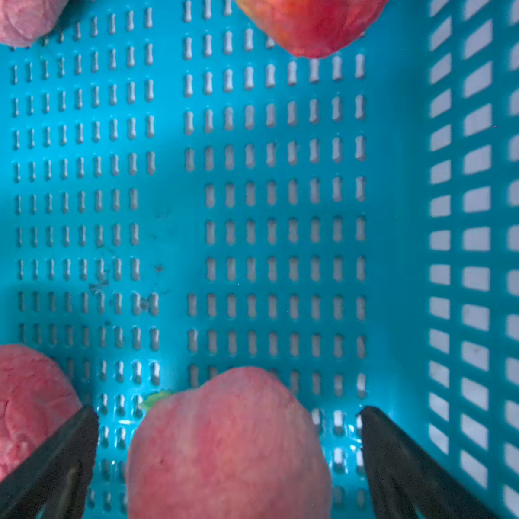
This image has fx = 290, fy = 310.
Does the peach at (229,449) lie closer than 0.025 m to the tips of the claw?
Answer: yep
